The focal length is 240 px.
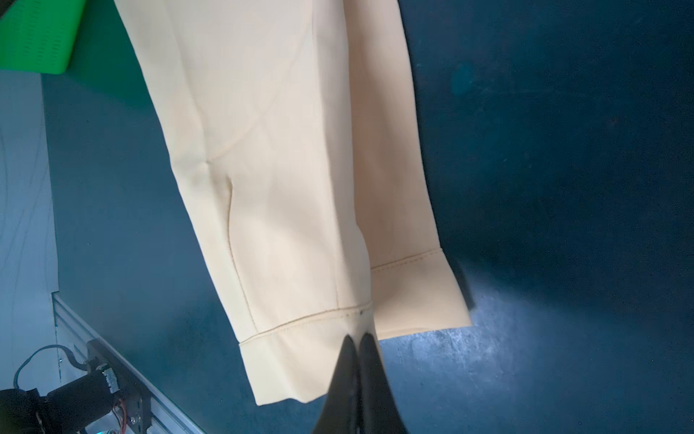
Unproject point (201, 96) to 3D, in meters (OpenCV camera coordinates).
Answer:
(-0.127, -0.089, 0.201)

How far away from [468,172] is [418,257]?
0.173 ft

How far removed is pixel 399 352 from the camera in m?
0.157

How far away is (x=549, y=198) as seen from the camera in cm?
11.6

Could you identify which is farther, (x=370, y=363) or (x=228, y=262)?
(x=228, y=262)

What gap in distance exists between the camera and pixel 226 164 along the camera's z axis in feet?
0.623

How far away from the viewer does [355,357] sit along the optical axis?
0.262ft

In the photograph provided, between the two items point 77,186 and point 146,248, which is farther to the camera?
point 77,186

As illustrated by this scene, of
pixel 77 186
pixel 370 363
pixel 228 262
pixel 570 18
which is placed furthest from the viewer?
pixel 77 186

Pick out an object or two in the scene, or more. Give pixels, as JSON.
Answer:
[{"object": "mustard skirt", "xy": [281, 168]}]

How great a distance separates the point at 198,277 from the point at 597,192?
32.2 cm

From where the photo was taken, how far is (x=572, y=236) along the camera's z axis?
0.113 metres

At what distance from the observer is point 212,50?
18.9cm

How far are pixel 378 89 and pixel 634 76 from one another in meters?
0.112

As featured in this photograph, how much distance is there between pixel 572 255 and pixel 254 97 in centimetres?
20.3

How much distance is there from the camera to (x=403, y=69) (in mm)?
140

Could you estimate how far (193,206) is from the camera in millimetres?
217

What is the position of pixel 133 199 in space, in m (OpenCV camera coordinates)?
(-0.287, -0.013, 0.315)
